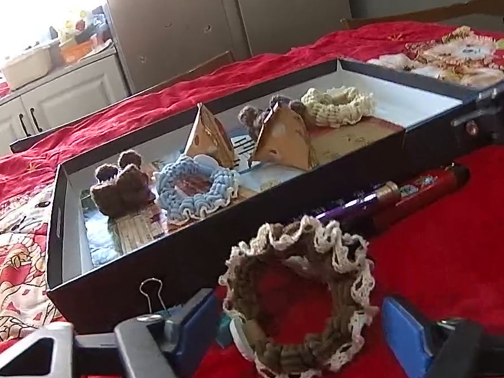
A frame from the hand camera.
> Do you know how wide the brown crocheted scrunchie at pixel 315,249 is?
5.9 centimeters.
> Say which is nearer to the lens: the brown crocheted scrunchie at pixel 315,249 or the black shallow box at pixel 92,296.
The brown crocheted scrunchie.
